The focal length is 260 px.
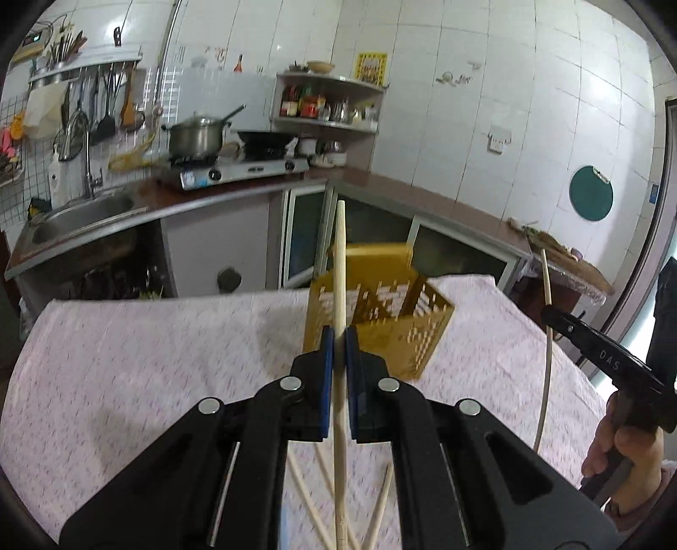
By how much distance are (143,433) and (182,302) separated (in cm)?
23.7

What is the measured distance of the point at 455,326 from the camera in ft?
1.44

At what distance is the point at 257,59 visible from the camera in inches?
45.45

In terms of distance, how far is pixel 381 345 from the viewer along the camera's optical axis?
0.25 m

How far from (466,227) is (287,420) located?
113.6 centimetres

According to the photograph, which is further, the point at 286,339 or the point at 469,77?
the point at 469,77

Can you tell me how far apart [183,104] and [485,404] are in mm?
1601

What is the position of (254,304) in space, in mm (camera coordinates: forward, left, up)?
(404, 136, -56)

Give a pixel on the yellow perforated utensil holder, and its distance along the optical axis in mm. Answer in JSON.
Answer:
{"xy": [394, 326], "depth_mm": 242}

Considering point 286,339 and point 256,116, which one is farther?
point 256,116

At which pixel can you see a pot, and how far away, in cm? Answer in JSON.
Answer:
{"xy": [199, 140], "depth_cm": 84.2}

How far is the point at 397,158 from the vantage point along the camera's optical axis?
5.423 ft

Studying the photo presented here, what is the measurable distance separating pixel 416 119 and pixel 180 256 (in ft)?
5.17

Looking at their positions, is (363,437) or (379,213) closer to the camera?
(363,437)

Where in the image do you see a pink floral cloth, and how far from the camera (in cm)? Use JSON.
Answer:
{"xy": [148, 360], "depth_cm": 26.2}

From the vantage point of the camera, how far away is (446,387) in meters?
0.32

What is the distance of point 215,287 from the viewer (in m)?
1.10

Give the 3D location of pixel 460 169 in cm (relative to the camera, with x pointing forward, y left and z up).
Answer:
(143.5, -76.8, 63.6)

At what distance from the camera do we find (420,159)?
5.125 ft

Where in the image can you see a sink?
[81,216]

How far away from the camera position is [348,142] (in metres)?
1.79

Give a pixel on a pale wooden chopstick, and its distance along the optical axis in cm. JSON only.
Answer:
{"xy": [339, 262], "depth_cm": 13.2}
